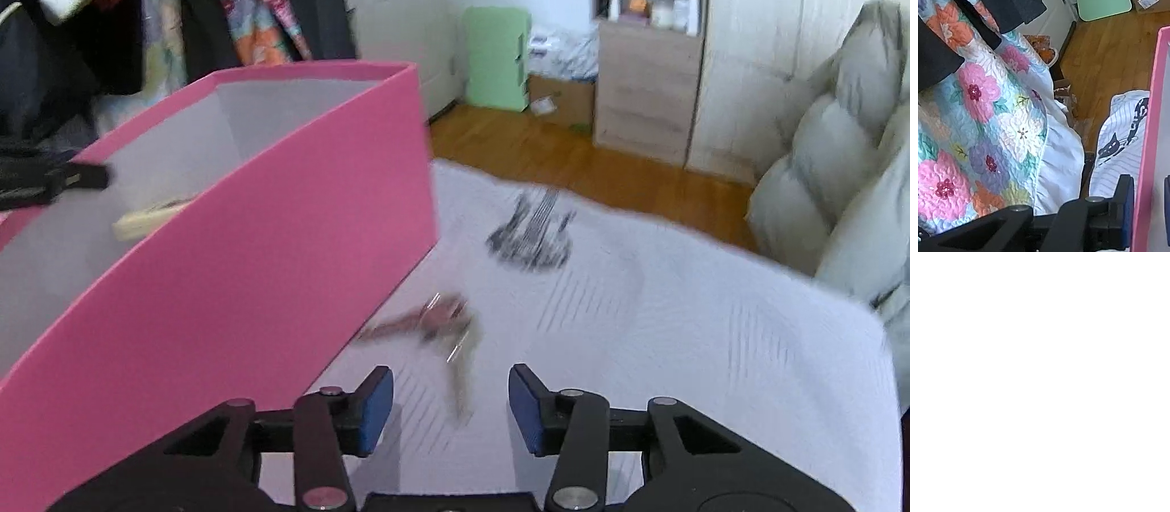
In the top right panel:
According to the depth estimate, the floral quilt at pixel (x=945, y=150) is 0.75 m from the camera.
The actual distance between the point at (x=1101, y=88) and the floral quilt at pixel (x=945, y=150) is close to 1.09 m.
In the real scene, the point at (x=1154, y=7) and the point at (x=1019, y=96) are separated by 1.37 m, point to point.
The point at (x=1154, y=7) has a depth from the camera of 1.99 m.
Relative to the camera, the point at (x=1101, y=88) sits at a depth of 1.68 m.
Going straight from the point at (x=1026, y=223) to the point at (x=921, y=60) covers 0.76 m.
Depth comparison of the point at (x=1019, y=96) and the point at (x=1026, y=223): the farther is the point at (x=1019, y=96).
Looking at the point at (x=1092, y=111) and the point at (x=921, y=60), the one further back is the point at (x=1092, y=111).
